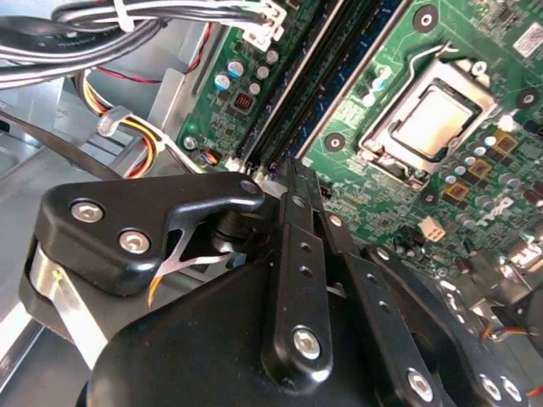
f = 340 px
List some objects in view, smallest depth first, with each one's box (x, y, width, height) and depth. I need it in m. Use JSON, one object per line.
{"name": "black cable bundle", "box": [0, 0, 265, 90], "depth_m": 0.118}
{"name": "white power connector", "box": [243, 0, 45, 52], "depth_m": 0.146}
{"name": "green motherboard", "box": [299, 0, 244, 277], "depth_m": 0.216}
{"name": "white power connector", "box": [419, 216, 27, 27], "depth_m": 0.218}

